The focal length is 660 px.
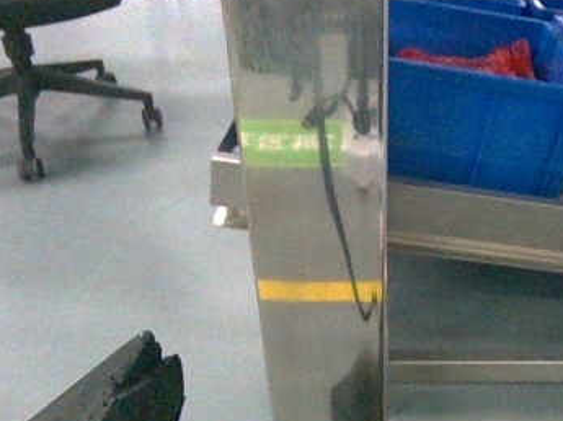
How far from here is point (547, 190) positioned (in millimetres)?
876

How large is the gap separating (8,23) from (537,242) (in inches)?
49.17

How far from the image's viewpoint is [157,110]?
1924 mm

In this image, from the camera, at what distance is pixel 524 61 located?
1027 mm

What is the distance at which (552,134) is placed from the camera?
0.829m

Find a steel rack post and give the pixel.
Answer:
(304, 199)

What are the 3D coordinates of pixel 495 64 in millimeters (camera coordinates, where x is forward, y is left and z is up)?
(1039, -348, 241)

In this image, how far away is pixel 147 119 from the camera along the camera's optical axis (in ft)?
6.291

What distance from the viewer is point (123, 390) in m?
0.086

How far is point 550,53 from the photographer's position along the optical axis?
39.49 inches

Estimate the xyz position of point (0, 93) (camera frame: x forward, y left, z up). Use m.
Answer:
(1.859, 0.722, 0.306)

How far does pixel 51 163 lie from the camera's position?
1772mm
